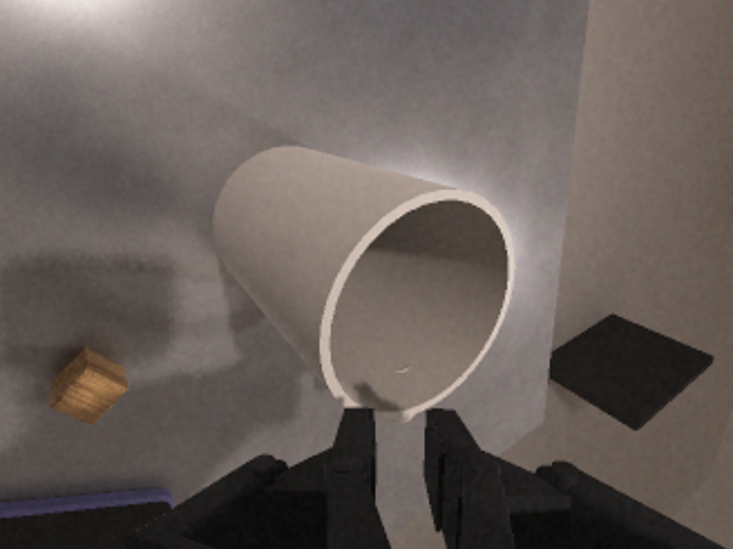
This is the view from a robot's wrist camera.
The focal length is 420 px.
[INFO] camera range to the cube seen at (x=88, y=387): 169 millimetres
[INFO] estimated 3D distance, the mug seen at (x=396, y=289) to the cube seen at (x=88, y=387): 132 millimetres
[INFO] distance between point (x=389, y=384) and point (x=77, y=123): 149 millimetres
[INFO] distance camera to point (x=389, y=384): 154 millimetres
